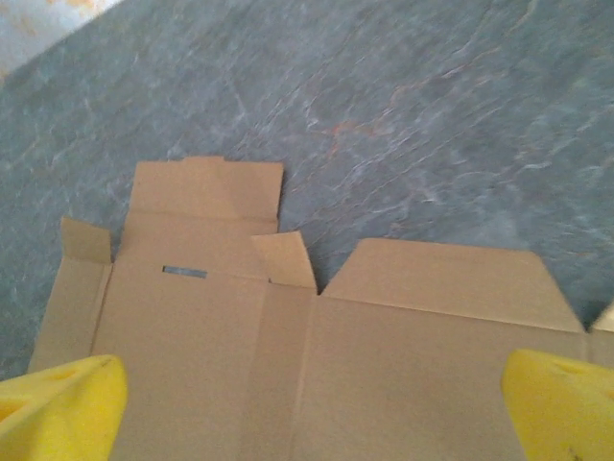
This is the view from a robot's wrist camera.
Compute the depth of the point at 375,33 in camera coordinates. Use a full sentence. Seen from the camera, the point at 375,33 lies at a depth of 27.5 centimeters.
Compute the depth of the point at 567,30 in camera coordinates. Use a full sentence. Seen from the camera, the point at 567,30 lies at a depth of 22.8 centimeters.
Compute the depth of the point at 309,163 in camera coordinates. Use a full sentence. Seen from the camera, the point at 309,163 lies at a depth of 26.5 centimeters.
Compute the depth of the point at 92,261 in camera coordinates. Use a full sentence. Seen from the camera, the point at 92,261 lies at a depth of 30.7 centimeters.
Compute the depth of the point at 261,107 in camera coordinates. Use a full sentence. Seen from the camera, the point at 261,107 lies at a depth of 29.2 centimeters.
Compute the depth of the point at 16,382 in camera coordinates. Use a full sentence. Seen from the camera, the point at 16,382 lies at a depth of 7.6 centimeters.
